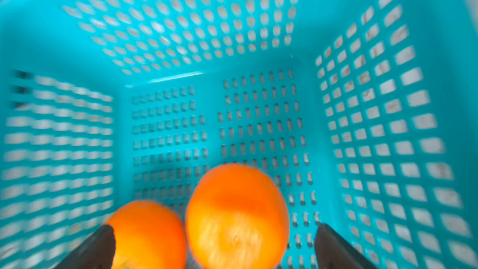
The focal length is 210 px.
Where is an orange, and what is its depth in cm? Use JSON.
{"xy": [236, 219], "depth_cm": 12.6}
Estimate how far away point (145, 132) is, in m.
0.214
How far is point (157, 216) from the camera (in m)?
0.153
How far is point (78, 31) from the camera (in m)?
0.162
